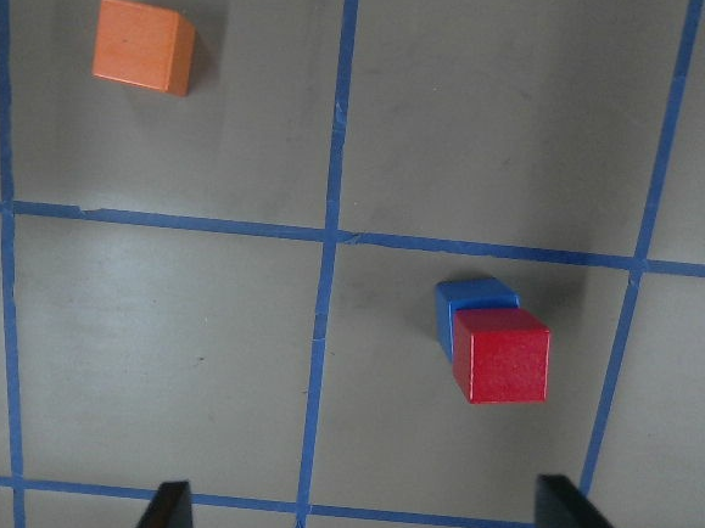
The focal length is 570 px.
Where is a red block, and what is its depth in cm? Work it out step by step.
Pixel: (501, 344)
Edge pixels: (454, 356), (548, 356)
Span in pixels = 548 - 454 = 94 px
Real span ≈ 5.8 cm
Distance from the camera = focal length · real span / span in pixels = 570 · 5.8 / 94 = 35.2 cm
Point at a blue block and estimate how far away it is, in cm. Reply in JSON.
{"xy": [476, 293], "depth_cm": 40.2}
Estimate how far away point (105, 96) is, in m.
0.404
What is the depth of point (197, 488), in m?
0.482
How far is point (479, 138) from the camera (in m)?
0.410
